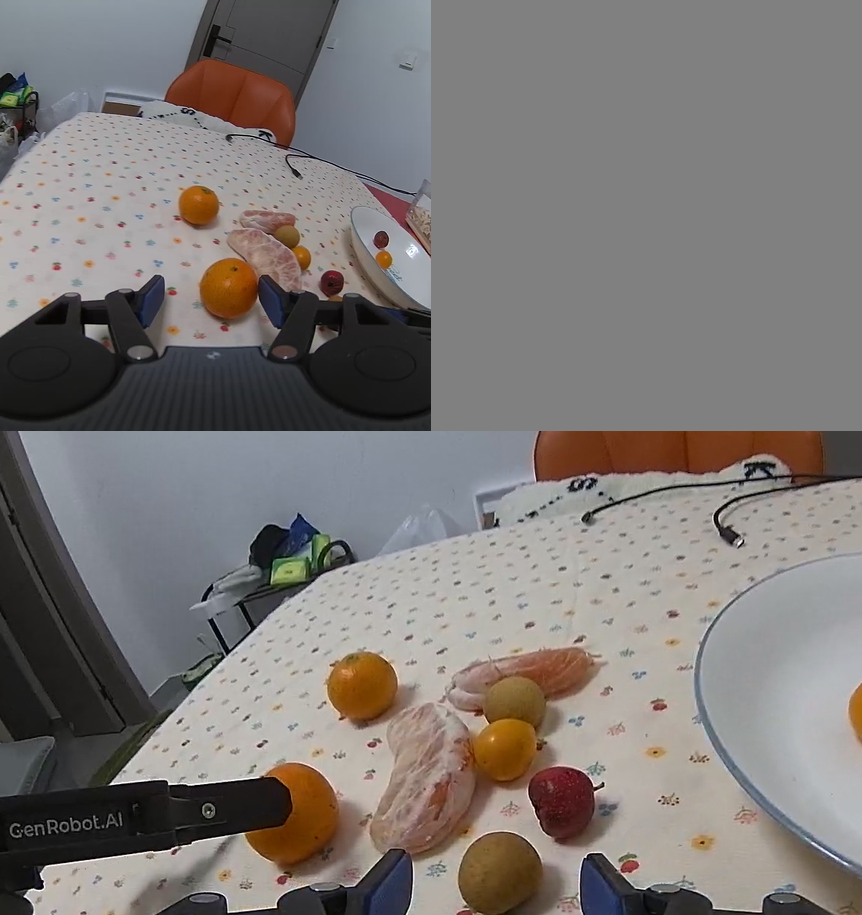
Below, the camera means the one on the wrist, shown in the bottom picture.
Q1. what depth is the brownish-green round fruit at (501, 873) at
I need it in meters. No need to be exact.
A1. Approximately 0.17 meters.

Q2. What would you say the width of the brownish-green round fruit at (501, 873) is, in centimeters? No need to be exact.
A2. Around 3 centimeters, I'd say.

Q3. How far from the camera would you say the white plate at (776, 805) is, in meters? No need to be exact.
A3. Approximately 0.13 meters.

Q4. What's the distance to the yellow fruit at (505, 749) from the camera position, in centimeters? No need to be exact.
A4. That's 22 centimeters.

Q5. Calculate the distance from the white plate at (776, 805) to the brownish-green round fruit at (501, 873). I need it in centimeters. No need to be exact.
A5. 8 centimeters or so.

